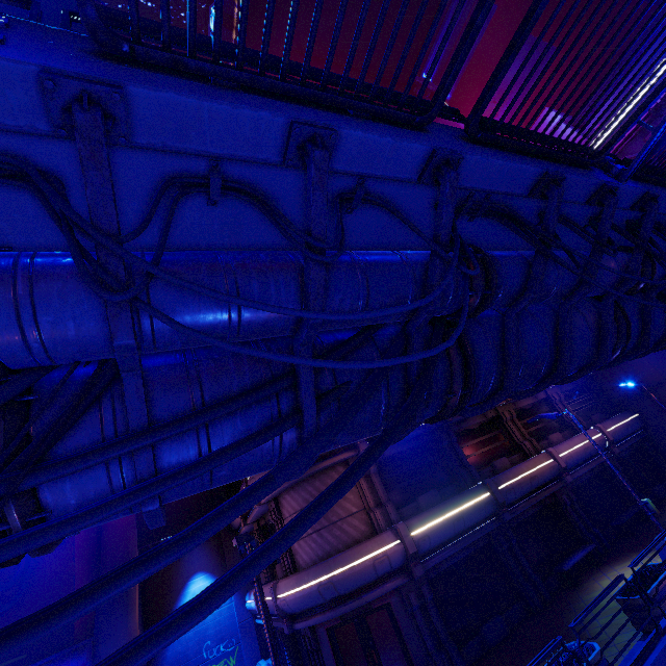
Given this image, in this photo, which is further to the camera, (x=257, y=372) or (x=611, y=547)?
(x=611, y=547)

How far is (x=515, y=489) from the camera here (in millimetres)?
15242

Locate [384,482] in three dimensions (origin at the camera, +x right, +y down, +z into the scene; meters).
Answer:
(2.27, 6.58, 14.68)

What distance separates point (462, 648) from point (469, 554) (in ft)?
10.2

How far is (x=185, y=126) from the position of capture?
2.36m

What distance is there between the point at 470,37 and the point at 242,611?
26.7 meters

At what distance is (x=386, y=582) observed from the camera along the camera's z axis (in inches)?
465

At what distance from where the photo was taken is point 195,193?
2.83 meters

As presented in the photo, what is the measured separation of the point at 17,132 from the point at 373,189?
111 inches

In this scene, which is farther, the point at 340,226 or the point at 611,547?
the point at 611,547

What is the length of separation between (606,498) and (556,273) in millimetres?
20088

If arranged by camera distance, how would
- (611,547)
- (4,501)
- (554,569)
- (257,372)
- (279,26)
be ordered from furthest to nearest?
(279,26) → (611,547) → (554,569) → (257,372) → (4,501)

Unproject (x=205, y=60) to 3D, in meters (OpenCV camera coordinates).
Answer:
(-0.90, -1.93, 2.36)

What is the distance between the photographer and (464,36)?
2.91m

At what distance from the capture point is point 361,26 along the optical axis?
2.54 m

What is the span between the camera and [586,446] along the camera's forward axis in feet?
60.1

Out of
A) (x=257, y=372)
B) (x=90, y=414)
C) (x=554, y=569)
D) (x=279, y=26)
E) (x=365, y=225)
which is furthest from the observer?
(x=279, y=26)

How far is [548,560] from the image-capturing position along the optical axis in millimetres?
15008

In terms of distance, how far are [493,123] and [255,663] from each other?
2692 cm

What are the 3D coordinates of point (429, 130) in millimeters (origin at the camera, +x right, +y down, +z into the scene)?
(1019, -2143, 3525)

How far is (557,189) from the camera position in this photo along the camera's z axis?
427 centimetres

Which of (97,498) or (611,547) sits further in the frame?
(611,547)

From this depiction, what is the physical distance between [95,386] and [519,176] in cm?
512
